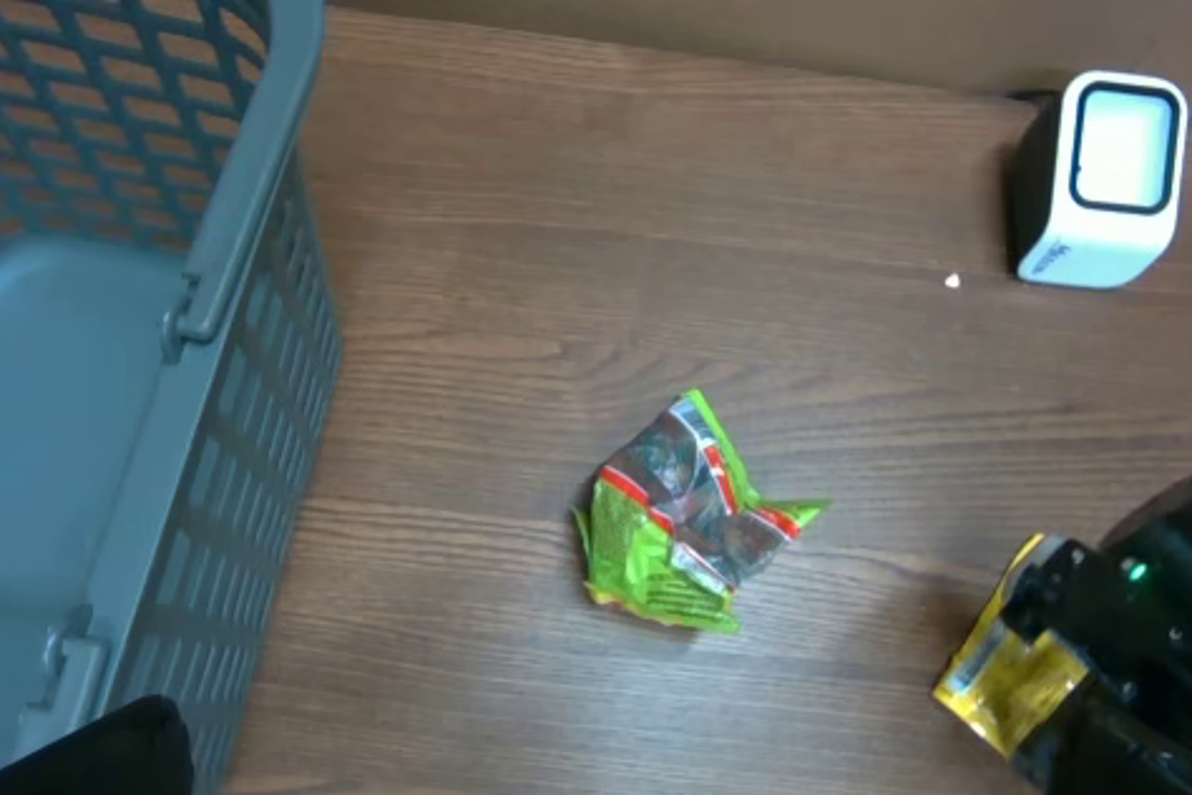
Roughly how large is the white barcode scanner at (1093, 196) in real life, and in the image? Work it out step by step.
Real span ≈ 14.1 cm
Edges: (1084, 285), (1106, 72)
Span in the image = √((1106 − 1084)² + (285 − 72)²) = 214 px
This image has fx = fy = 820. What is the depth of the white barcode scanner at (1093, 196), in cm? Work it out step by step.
Depth = focal length × real span ÷ span in the image = 820 × 14.1 ÷ 214 = 54.0 cm
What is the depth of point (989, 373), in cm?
57.6
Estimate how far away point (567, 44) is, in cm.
62.4
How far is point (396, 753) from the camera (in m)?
0.474
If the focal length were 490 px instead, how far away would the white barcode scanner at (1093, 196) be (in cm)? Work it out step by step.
Depth = focal length × real span ÷ span in the image = 490 × 14.1 ÷ 214 = 32.3 cm
